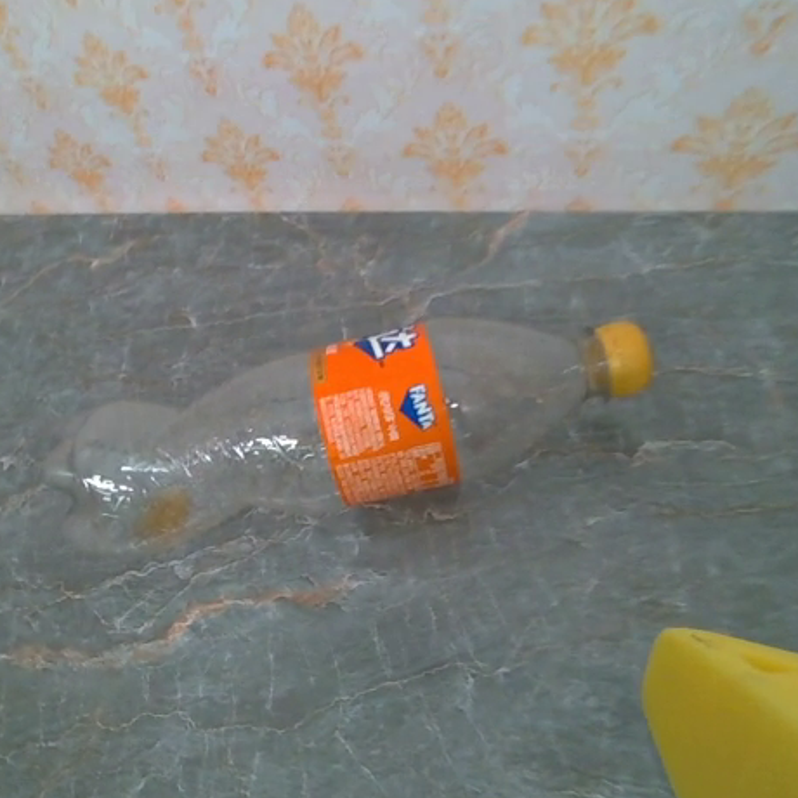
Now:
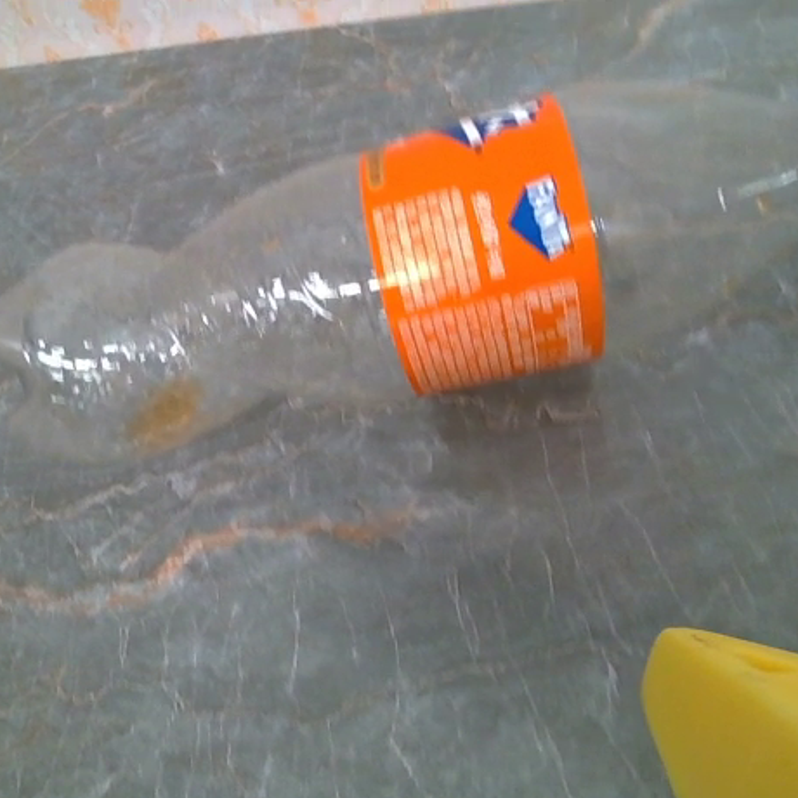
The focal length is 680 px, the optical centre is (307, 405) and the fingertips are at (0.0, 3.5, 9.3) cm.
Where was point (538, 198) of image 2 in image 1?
[416, 395]
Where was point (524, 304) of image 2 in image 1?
[411, 455]
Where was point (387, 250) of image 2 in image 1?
[328, 423]
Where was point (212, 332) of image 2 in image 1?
[212, 466]
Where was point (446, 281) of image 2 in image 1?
[364, 442]
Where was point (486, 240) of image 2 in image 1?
[387, 419]
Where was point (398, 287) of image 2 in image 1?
[335, 444]
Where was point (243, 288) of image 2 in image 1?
[234, 438]
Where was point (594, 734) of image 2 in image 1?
[460, 717]
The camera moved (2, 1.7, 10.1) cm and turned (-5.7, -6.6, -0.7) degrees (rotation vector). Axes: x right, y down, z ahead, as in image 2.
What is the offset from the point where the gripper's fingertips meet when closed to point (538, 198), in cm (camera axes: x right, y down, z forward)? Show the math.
Match in image 1: (416, 395)
Lens distortion: small
With the camera's turn undone = (416, 395) rotated by (5.7, 6.6, 0.7) degrees = (500, 328)
Parallax in y = 328 − 198 = 130 px
Pixels from centre = 328 − 405 = -77 px
Depth = (focal length × move down − pixels from centre × move ahead) ÷ parallax = (680 × 1.7 − (-77) × 10.1) ÷ 130 = (1156 − (-777.7)) ÷ 130 = 1933.7 ÷ 130 = 14.9 cm
Right of the camera = (x − centre x) × depth ÷ focal length = (538 − 307) × 14.9 ÷ 680 = 5.1 cm
Down from the camera = (y − centre y) × depth ÷ focal length = (198 − 405) × 14.9 ÷ 680 = -4.5 cm
From the fingertips = (right, down, depth) − fingertips = (5.1, -4.5, 14.9) − (0.0, 3.5, 9.3) = (5.1, -8.0, 5.6) cm
Is that point where the fingertips would close? no
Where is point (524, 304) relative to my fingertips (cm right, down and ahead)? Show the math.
Match in image 1: (411, 455)
Lens distortion: small
With the camera's turn undone = (411, 455) rotated by (5.7, 6.6, 0.7) degrees = (492, 389)
Parallax in y = 389 − 304 = 85 px
Pixels from centre = 389 − 405 = -16 px
Depth = (focal length × move down − pixels from centre × move ahead) ÷ parallax = (680 × 1.7 − (-16) × 10.1) ÷ 85 = (1156 − (-161.6)) ÷ 85 = 1317.6 ÷ 85 = 15.5 cm
Right of the camera = (x − centre x) × depth ÷ focal length = (524 − 307) × 15.5 ÷ 680 = 4.9 cm
Down from the camera = (y − centre y) × depth ÷ focal length = (304 − 405) × 15.5 ÷ 680 = -2.3 cm
From the fingertips = (right, down, depth) − fingertips = (4.9, -2.3, 15.5) − (0.0, 3.5, 9.3) = (4.9, -5.8, 6.2) cm
Is that point where the fingertips would close? no
